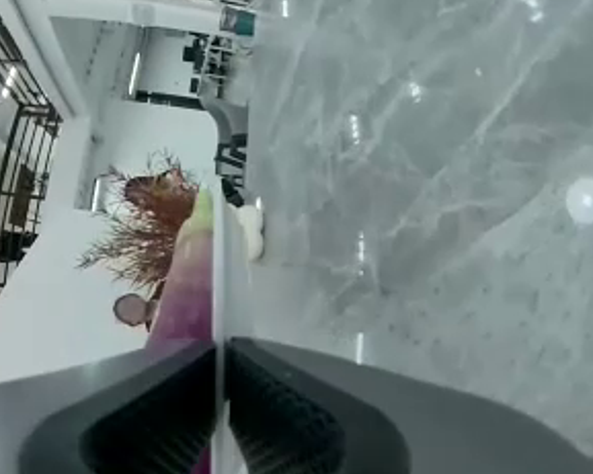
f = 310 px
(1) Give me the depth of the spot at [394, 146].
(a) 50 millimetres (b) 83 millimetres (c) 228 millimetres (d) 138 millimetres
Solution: c
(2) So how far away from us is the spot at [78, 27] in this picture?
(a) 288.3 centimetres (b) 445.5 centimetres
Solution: a
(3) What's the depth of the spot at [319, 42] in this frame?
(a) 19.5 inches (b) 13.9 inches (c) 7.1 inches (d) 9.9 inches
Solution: b
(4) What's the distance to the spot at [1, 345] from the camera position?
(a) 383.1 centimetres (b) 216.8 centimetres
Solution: b
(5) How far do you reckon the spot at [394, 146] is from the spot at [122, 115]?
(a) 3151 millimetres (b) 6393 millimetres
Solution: b
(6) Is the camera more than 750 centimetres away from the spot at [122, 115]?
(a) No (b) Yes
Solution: a
